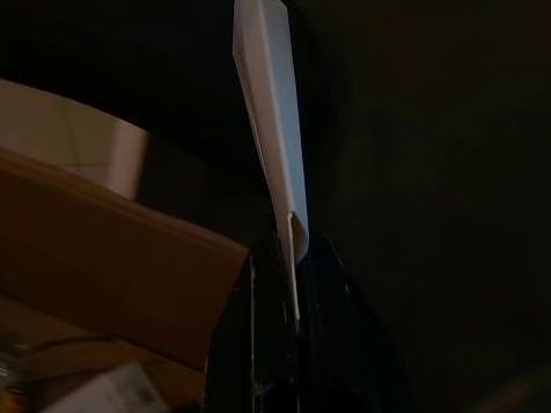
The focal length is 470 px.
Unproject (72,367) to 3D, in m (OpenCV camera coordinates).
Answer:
(-0.164, 0.130, 0.380)

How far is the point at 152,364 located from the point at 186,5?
0.33m

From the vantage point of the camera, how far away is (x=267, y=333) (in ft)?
0.24

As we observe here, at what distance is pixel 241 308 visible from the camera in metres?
0.08

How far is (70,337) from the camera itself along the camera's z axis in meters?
0.40

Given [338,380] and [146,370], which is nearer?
[338,380]

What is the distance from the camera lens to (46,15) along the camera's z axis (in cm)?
41.5

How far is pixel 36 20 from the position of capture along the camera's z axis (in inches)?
16.33

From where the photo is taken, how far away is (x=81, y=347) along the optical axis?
398 millimetres

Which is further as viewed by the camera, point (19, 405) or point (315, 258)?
point (19, 405)

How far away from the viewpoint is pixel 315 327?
72 mm

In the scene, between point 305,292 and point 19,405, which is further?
point 19,405

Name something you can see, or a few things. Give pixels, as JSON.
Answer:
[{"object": "white paper strip", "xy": [266, 100]}]

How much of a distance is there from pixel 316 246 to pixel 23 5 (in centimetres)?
44.7

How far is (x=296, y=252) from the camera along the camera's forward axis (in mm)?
84

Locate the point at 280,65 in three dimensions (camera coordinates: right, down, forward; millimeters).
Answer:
(1, -26, 86)

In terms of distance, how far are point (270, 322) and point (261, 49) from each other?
0.05 m
